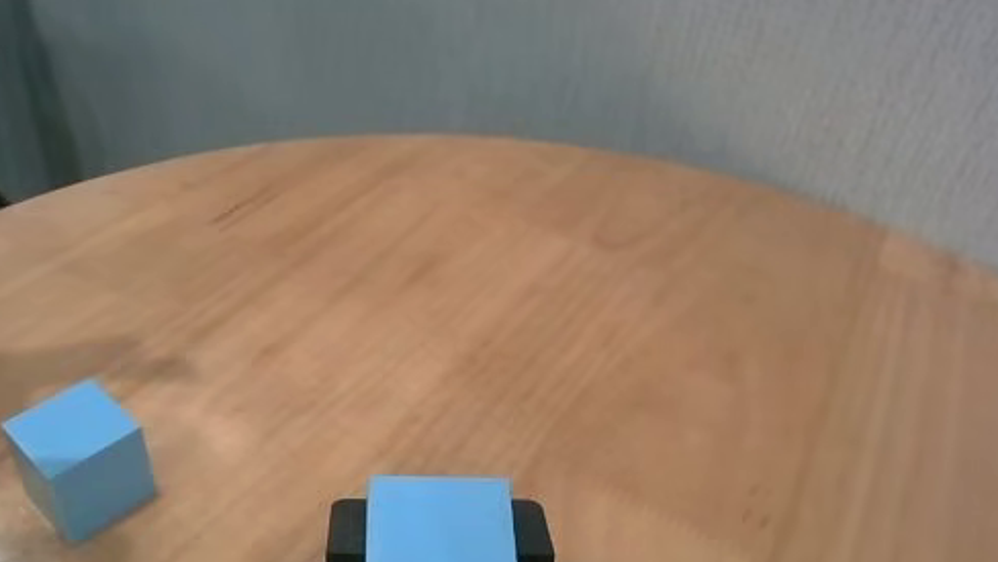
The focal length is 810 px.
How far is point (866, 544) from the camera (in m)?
0.247
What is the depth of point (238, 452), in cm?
27.2
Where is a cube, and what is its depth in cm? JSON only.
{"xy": [80, 448], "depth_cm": 23.1}
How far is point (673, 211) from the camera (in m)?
0.409
